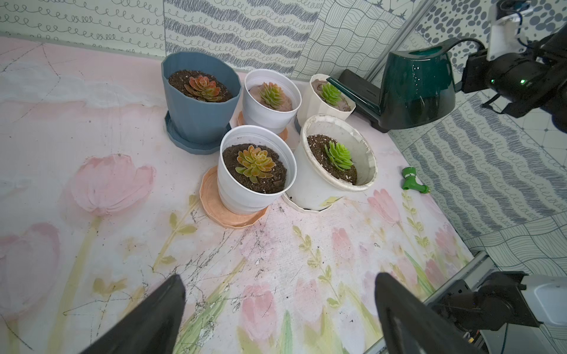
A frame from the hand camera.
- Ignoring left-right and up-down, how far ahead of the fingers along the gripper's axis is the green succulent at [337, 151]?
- 12.2 inches forward.
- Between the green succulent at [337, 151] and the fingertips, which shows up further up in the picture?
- The green succulent at [337, 151] is further up in the picture.
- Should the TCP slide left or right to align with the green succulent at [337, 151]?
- Should be right.
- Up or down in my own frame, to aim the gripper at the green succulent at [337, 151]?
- You'd move down.
